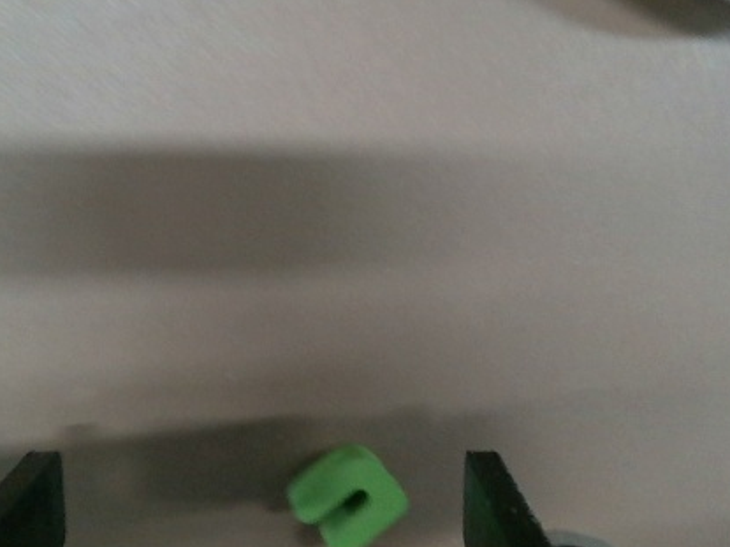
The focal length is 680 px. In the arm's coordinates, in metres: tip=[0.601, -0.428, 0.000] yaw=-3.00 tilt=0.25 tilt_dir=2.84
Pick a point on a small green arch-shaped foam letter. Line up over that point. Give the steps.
Small green arch-shaped foam letter: pixel (347, 496)
Where the gripper would land: (259, 448)
Gap right in the image ≈ 0.022 m
Gap up in the image ≈ -0.015 m
Image right, in the arm's axes = (cos(yaw), sin(yaw)) = (cos(-3.00), sin(-3.00)) = (-0.990, -0.141)
Image up, in the arm's axes = (-sin(yaw), cos(yaw)) = (0.141, -0.990)
Move = gap right · image right + gap up · image up = 0.022 · (-0.990, -0.141) + (-0.015) · (0.141, -0.990) = (-0.024, 0.012) m
Target = tip + move = (0.601, -0.428) + (-0.024, 0.012) = (0.577, -0.416) m
Distance to move = √((-0.024)² + 0.012²) = 0.027 m
Lined up to begin with (within 0.02 m)? 0.027 ≥ 0.02, so no
